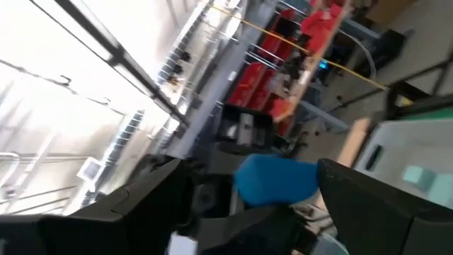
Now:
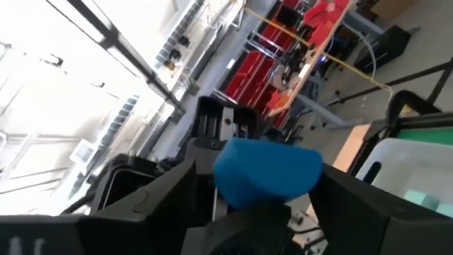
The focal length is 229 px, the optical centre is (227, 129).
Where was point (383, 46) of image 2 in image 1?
[380, 49]
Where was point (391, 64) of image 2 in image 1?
[390, 66]
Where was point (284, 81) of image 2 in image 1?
[286, 89]
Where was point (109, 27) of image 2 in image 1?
[115, 45]
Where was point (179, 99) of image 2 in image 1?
[183, 113]
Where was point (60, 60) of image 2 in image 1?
[69, 80]
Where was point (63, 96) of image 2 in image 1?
[71, 115]
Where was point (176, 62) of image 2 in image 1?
[179, 77]
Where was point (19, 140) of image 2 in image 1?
[29, 160]
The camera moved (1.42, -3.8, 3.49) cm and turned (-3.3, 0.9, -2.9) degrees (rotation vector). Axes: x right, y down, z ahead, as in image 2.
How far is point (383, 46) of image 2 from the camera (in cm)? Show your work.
Same point in image 1: (380, 49)
Lens distortion: small
Corrected for the turn = (380, 49) rotated by (3.3, -0.9, 2.9) degrees = (382, 43)
Parallax in y = 43 - 46 = -3 px, too small to triangulate
Depth: about 232.1 cm
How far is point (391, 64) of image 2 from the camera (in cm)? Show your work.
Same point in image 1: (390, 66)
Lens distortion: small
Corrected for the turn = (390, 66) rotated by (3.3, -0.9, 2.9) degrees = (391, 61)
Parallax in y = 61 - 64 = -3 px, too small to triangulate
Depth: about 229.6 cm
